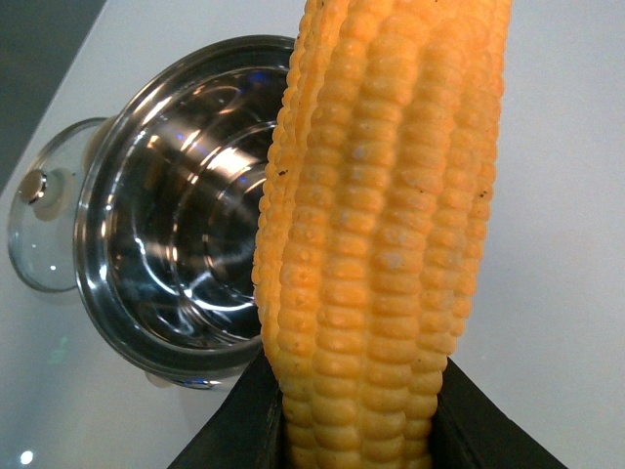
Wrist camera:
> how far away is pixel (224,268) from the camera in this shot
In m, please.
~0.363 m.
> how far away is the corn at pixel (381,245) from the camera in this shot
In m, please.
~0.067 m.
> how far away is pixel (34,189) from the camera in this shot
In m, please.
~0.447 m.
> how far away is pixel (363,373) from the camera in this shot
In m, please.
~0.066 m.
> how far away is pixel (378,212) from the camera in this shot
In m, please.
~0.067 m.
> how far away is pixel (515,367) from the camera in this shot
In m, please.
~0.288 m.
